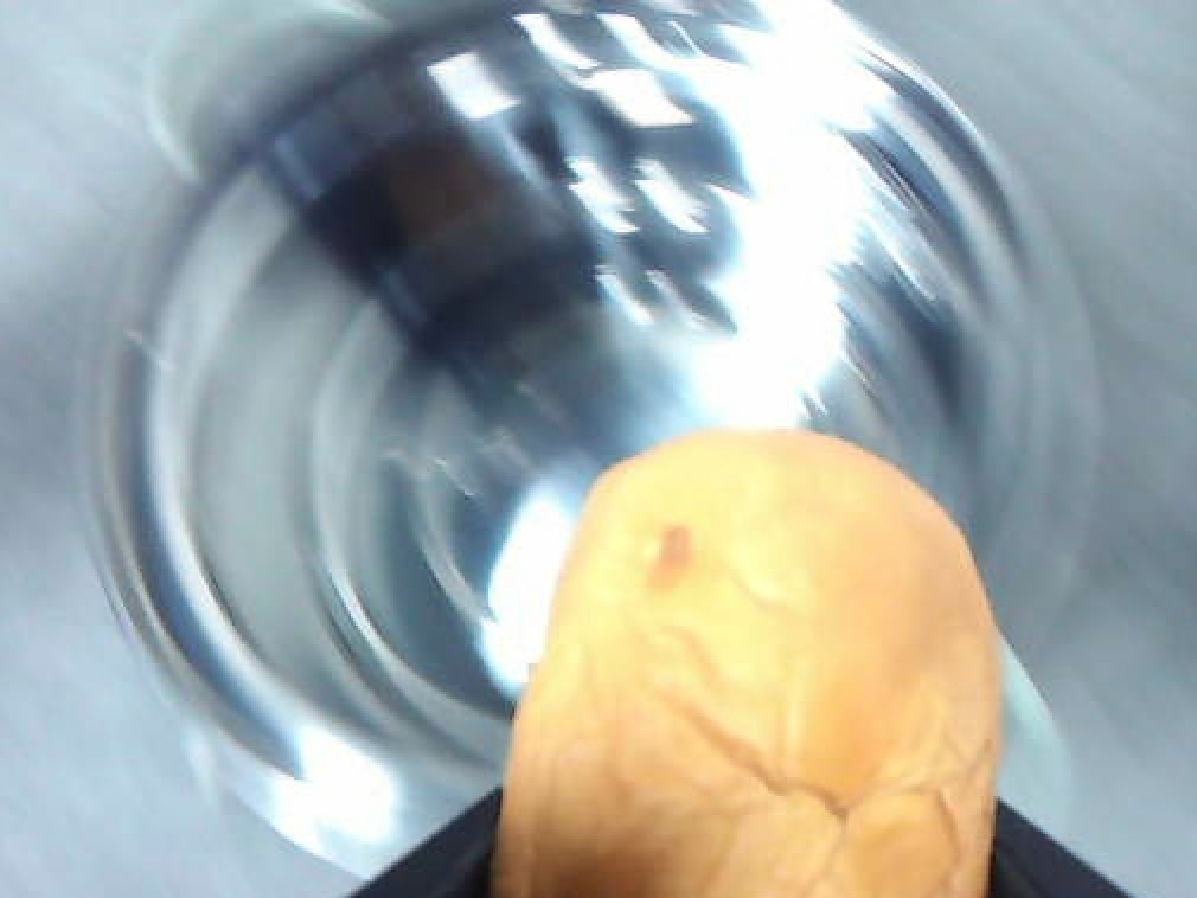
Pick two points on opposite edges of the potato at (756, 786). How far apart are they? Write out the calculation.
Physical size ≈ 4.7 cm
Edge pixels: (508, 781), (992, 791)
Apparent size = √((992 - 508)² + (791 - 781)²) = 484 px
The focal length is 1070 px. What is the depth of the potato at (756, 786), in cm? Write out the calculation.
Depth = focal length · physical size / apparent size = 1070 · 4.7 / 484 = 10.4 cm
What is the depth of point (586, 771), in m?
0.099
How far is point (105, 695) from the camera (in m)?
0.387
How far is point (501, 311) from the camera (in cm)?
35.8
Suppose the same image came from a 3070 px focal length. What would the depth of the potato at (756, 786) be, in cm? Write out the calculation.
Depth = focal length · physical size / apparent size = 3070 · 4.7 / 484 = 29.8 cm
